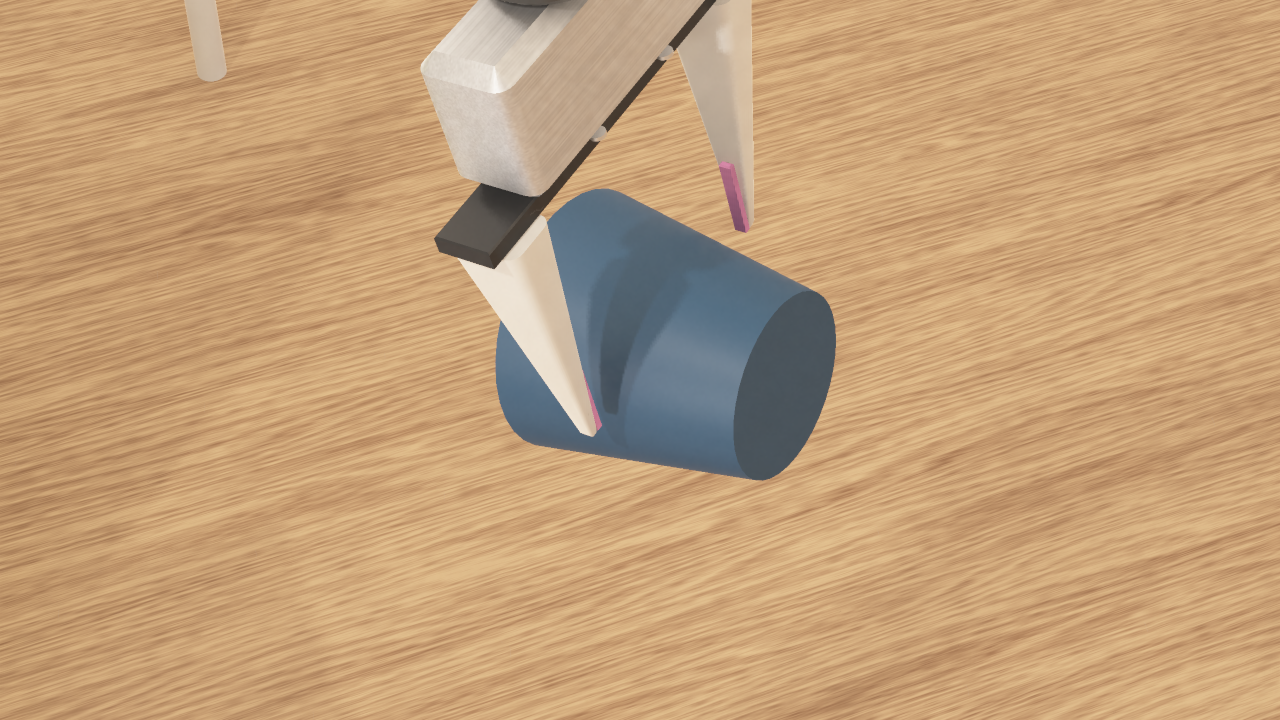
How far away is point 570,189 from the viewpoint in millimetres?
1995

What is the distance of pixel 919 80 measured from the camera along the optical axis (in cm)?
209.8

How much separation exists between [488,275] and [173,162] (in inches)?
58.55

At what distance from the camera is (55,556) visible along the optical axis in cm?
172.9

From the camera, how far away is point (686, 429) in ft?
2.094

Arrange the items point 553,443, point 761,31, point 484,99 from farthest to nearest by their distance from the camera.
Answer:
point 761,31
point 553,443
point 484,99

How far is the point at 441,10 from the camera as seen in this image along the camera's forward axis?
7.028 ft

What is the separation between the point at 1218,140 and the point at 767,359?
1522mm

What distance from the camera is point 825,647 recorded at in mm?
1695

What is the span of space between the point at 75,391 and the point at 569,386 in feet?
4.267

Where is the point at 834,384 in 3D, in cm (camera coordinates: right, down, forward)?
(16.5, 2.1, 186.0)

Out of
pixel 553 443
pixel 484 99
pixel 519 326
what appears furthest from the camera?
pixel 553 443

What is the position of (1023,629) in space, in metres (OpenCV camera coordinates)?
(0.299, 0.210, 1.710)

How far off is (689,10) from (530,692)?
1.128m

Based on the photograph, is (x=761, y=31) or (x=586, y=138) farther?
(x=761, y=31)

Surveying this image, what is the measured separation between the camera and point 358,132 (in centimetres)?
203.4

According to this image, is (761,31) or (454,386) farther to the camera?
(761,31)

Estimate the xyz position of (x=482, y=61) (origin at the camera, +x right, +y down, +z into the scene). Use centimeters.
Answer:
(-3.9, -7.3, 53.7)

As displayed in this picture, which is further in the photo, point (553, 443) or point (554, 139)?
point (553, 443)

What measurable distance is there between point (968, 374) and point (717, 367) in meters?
1.268

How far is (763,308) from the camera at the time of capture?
63.3 centimetres

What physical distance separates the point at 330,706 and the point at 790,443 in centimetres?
105.1

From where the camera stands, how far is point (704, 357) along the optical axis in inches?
24.81
